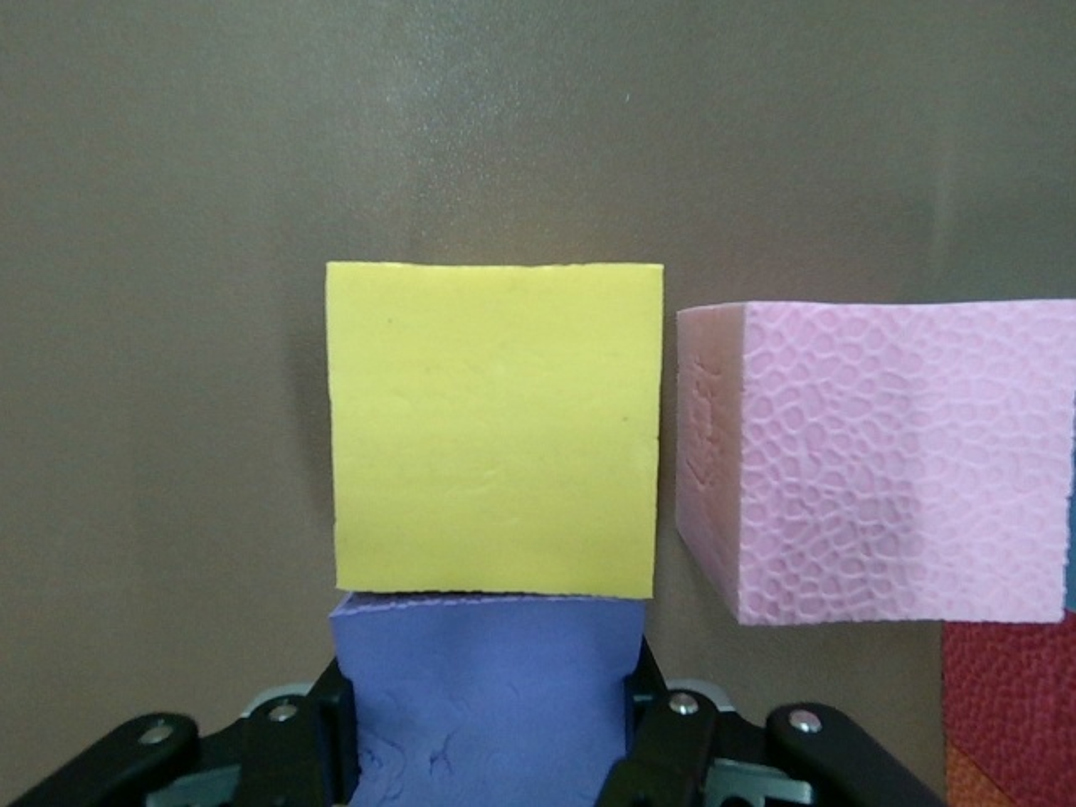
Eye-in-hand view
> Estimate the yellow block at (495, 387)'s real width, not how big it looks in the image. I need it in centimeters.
5.7
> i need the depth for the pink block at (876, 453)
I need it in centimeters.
11.4
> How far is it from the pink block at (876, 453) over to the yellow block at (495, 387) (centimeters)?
6.8
